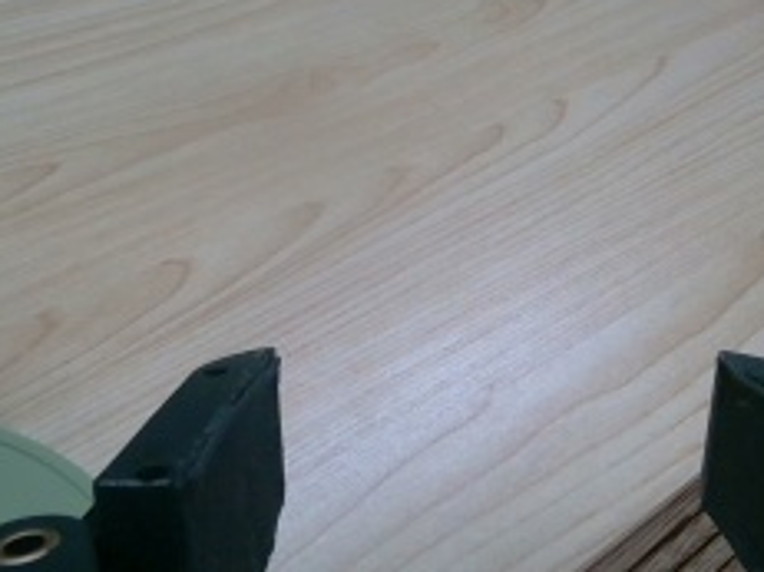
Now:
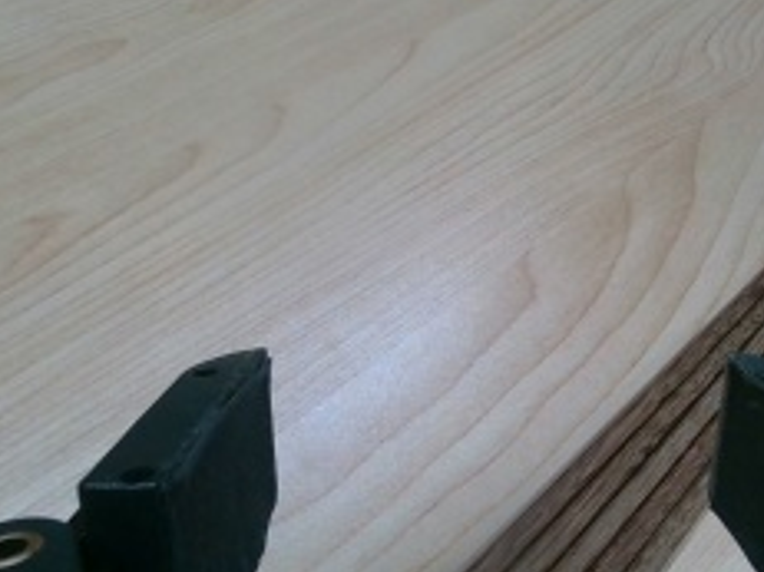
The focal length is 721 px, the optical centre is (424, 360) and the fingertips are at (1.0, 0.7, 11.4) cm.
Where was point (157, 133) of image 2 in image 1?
[471, 114]
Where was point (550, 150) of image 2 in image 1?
out of view
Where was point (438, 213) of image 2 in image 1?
[694, 191]
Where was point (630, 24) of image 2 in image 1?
out of view
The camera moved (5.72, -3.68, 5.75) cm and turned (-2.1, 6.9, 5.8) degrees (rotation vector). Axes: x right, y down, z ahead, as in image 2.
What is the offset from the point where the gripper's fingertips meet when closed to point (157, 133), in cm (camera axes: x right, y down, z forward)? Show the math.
Same point in image 1: (471, 114)
Lens distortion: small
Corrected for the turn = (471, 114) rotated by (2.1, -6.9, -5.8) degrees = (357, 85)
Disparity in x = 357 − 157 = 200 px
Pixels from centre = 357 − 424 = -67 px
Depth = (focal length × move right − pixels from centre × move ahead) ÷ disparity = (721 × 5.72 − (-67) × 5.75) ÷ 200 = (4124.12 − (-385.25)) ÷ 200 = 4509.37 ÷ 200 = 22.5 cm
Right of the camera = (x − centre x) × depth ÷ focal length = (157 − 424) × 22.5 ÷ 721 = -8.3 cm
Down from the camera = (y − centre y) × depth ÷ focal length = (133 − 360) × 22.5 ÷ 721 = -7.1 cm
From the fingertips = (right, down, depth) − fingertips = (-8.3, -7.1, 22.5) − (1.0, 0.7, 11.4) = (-9.3, -7.8, 11.1) cm
Would the fingertips close on that exact spot? no
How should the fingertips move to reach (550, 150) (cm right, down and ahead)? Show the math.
Same point in image 1: out of view, so can't triangulate
Depth ≈ 24.6 cm
Right of the camera = (x − centre x) × depth ÷ focal length = (550 − 424) × 24.6 ÷ 721 = 4.3 cm
Down from the camera = (y − centre y) × depth ÷ focal length = (150 − 360) × 24.6 ÷ 721 = -7.2 cm
From the fingertips = (right, down, depth) − fingertips = (4.3, -7.2, 24.6) − (1.0, 0.7, 11.4) = (3.3, -7.9, 13.2) cm
Would the fingertips close on that exact spot? no
